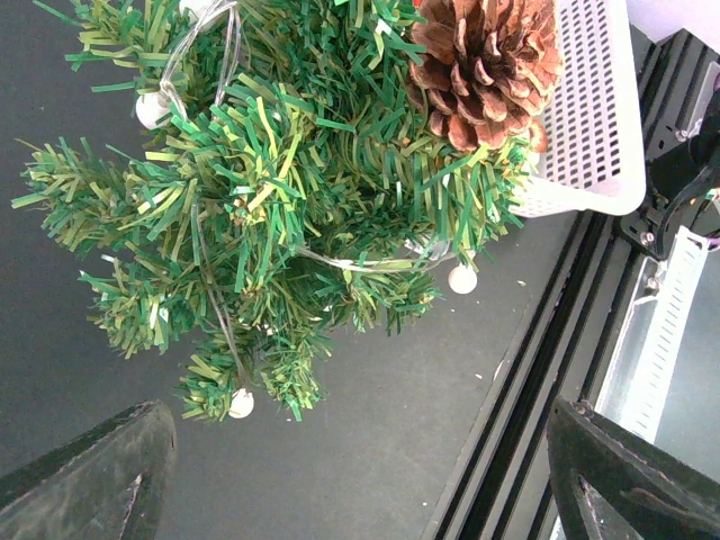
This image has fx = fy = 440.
Input: I want to know how far the basket at pixel (x=591, y=169) is from the camera.
Output: 40.5 cm
Input: What's the offset between my fingertips and the pine cone at pixel (x=488, y=75), per axis of my own frame?
Output: Right by 3.0 cm, up by 6.8 cm, forward by 4.9 cm
Input: Sideways adjustment for the basket at pixel (x=591, y=169)?
Output: Right by 20.7 cm
